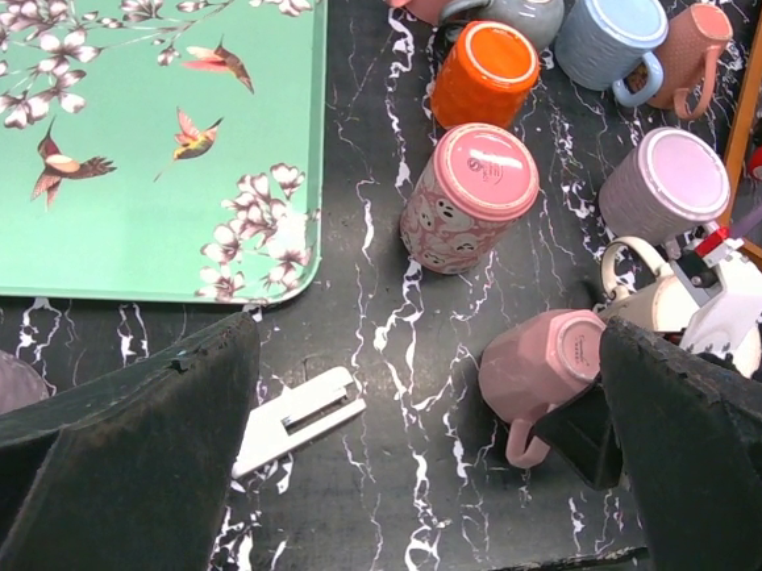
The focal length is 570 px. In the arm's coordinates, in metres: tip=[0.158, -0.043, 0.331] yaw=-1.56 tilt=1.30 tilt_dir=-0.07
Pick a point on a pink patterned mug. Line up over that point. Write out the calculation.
Pink patterned mug: pixel (477, 188)
Going straight down, the gripper lands at: (311, 440)
Offset right in the image ≈ 0.096 m
Offset up in the image ≈ 0.174 m
Image right, in the arm's axes = (cos(yaw), sin(yaw)) = (cos(-1.56), sin(-1.56)) = (0.011, -1.000)
Image up, in the arm's axes = (-sin(yaw), cos(yaw)) = (1.000, 0.011)
Move = offset right * image right + offset up * image up = 0.096 * (0.011, -1.000) + 0.174 * (1.000, 0.011) = (0.175, -0.094) m
New position = tip + move = (0.158, -0.043) + (0.175, -0.094) = (0.333, -0.137) m
Length of the move = sqrt(0.175^2 + (-0.094)^2) = 0.199 m
Lined up already (within 0.02 m)? 0.199 >= 0.02, so no
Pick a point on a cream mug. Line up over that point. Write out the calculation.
Cream mug: pixel (658, 307)
Going straight down, the gripper lands at: (311, 440)
Offset right in the image ≈ 0.245 m
Offset up in the image ≈ 0.098 m
Image right, in the arm's axes = (cos(yaw), sin(yaw)) = (cos(-1.56), sin(-1.56)) = (0.011, -1.000)
Image up, in the arm's axes = (-sin(yaw), cos(yaw)) = (1.000, 0.011)
Move = offset right * image right + offset up * image up = 0.245 * (0.011, -1.000) + 0.098 * (1.000, 0.011) = (0.101, -0.244) m
New position = tip + move = (0.158, -0.043) + (0.101, -0.244) = (0.259, -0.287) m
Length of the move = sqrt(0.101^2 + (-0.244)^2) = 0.264 m
Lined up already (within 0.02 m)? 0.264 >= 0.02, so no
